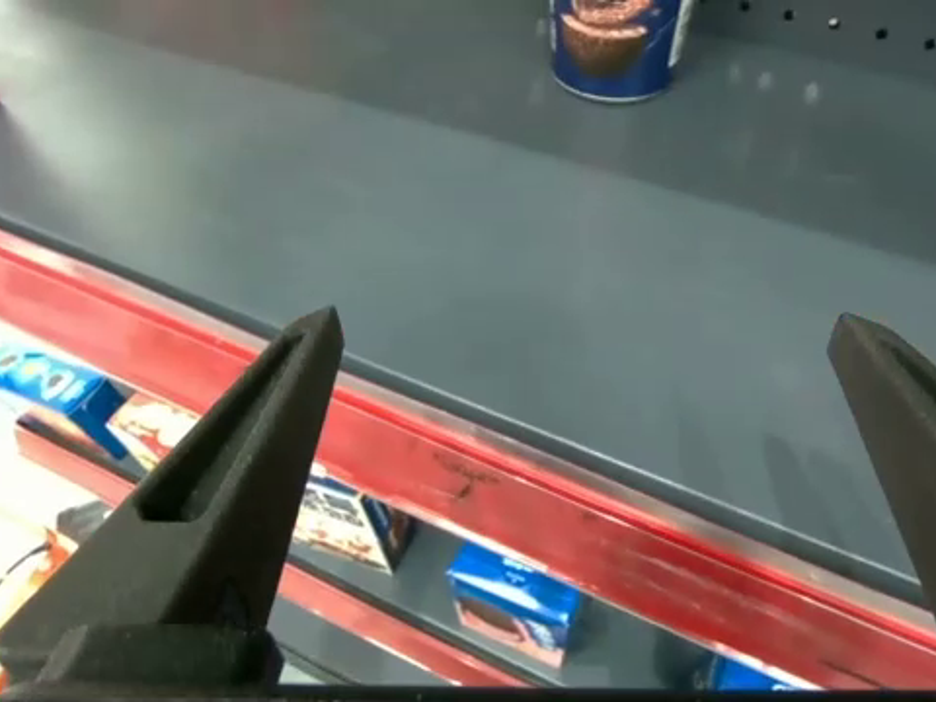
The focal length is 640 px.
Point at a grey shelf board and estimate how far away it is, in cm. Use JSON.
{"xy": [593, 262], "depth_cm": 24.5}
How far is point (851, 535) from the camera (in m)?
0.185
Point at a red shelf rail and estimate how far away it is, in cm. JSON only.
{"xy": [753, 603], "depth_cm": 18.4}
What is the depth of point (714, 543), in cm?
18.5
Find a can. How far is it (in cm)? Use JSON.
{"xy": [615, 38], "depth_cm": 29.1}
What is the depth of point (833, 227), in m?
0.254
